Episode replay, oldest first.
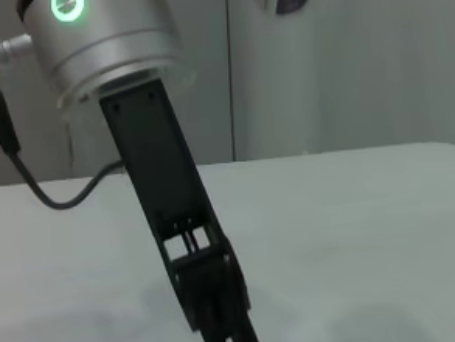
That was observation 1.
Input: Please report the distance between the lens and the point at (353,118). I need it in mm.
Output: It's roughly 1459 millimetres from the lens.
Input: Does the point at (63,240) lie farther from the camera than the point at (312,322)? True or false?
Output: true
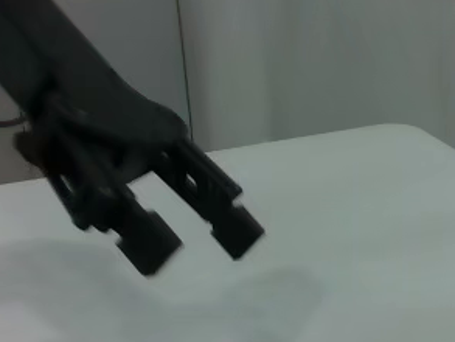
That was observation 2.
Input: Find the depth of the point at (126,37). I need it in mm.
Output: It's 2061 millimetres away.
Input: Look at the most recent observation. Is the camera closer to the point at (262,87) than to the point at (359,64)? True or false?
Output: false
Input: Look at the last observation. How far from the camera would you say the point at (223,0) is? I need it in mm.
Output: It's about 1801 millimetres away.
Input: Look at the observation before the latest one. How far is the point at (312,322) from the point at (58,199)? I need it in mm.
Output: Somewhere around 263 millimetres.
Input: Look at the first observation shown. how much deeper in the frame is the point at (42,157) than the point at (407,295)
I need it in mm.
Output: The gap is 1470 millimetres.
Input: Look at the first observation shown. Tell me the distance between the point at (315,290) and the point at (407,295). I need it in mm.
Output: Best guess: 59 millimetres.
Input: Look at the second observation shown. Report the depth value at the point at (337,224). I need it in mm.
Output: Depth: 691 millimetres.
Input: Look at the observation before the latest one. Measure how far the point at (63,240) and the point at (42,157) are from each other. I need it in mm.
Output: Looks like 1413 millimetres.
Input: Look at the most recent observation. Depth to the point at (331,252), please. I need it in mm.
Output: The point at (331,252) sits about 650 millimetres away.
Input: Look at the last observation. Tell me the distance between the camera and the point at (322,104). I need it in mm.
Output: That's 1430 millimetres.
